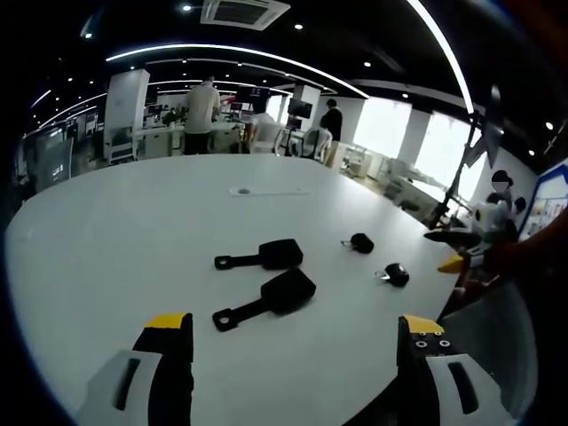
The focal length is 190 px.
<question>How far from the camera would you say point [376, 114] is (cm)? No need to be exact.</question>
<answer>415</answer>
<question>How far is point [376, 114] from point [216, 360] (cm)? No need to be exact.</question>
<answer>569</answer>
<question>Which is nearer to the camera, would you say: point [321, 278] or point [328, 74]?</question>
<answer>point [321, 278]</answer>
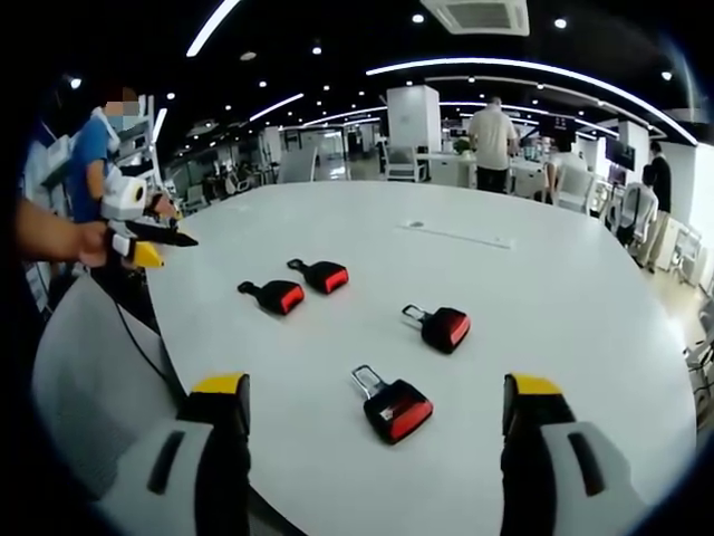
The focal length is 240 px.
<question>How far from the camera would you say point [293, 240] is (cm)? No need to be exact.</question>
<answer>59</answer>
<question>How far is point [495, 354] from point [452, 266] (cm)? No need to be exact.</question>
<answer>21</answer>
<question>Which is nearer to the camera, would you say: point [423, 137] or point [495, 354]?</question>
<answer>point [495, 354]</answer>
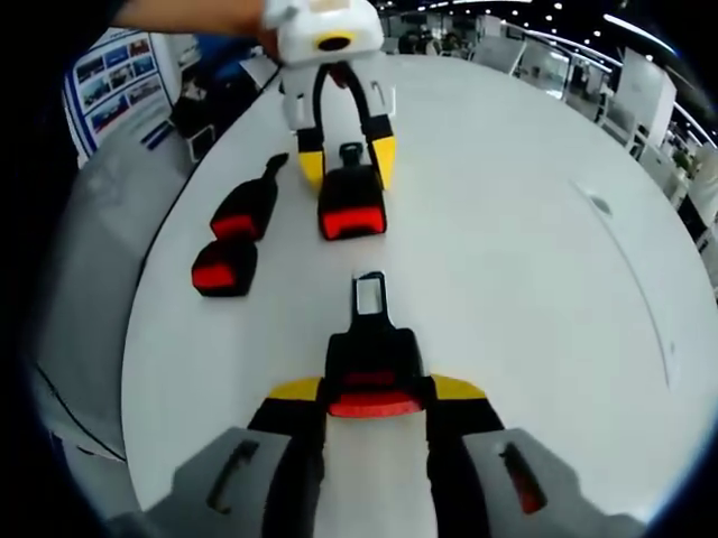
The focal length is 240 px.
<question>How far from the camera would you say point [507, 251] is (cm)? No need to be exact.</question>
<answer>17</answer>
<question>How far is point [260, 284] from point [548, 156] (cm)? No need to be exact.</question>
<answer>41</answer>
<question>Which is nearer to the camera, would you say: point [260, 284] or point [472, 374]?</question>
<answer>point [472, 374]</answer>
